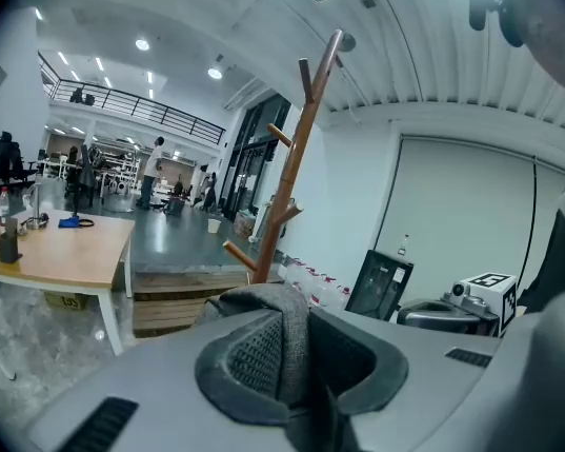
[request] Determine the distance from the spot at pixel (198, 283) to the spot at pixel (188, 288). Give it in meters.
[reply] Approx. 0.13 m
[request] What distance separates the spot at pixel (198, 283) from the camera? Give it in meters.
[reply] Approx. 1.55 m
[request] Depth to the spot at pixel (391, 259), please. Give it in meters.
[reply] Approx. 1.06 m
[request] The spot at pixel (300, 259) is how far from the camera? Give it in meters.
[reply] Approx. 2.40 m
